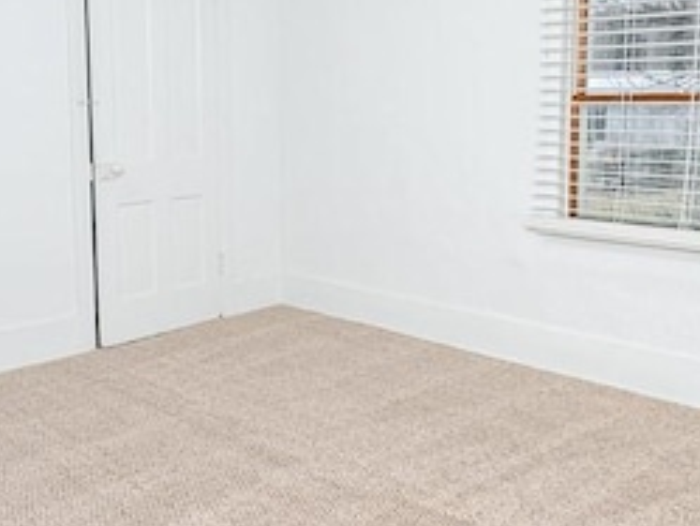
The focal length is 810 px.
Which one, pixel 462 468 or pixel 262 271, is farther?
pixel 262 271

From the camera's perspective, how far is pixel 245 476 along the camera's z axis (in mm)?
3024

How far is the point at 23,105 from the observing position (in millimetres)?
4032

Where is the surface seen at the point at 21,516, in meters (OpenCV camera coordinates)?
(-1.07, 0.81, 2.75)

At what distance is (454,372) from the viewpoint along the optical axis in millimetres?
4115

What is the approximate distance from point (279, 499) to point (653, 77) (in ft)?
7.83

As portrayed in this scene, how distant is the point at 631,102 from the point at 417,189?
4.30ft

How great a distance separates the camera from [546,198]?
13.2ft

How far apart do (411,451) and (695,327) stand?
140 cm

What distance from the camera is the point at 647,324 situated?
12.4 ft

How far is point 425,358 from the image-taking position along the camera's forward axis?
432cm

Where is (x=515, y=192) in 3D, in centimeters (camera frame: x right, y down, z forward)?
(84, -37, 414)

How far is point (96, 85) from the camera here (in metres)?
4.25

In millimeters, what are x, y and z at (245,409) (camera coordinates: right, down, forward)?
(-458, 623, 3657)

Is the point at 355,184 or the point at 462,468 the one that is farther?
the point at 355,184

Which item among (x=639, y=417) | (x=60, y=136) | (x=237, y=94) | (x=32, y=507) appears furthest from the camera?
(x=237, y=94)

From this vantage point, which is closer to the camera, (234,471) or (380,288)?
(234,471)

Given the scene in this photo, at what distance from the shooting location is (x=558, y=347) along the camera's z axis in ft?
13.4

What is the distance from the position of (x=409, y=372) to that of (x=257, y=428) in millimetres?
963

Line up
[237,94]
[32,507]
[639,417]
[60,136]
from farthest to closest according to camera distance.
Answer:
[237,94], [60,136], [639,417], [32,507]

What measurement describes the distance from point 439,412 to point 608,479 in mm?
822

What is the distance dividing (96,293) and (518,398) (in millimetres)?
2286

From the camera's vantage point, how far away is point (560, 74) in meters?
3.87
